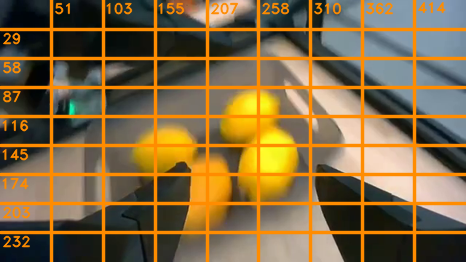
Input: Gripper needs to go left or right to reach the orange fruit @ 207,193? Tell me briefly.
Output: Looks like left.
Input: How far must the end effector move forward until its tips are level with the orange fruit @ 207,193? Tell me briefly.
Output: I'd say 2 in.
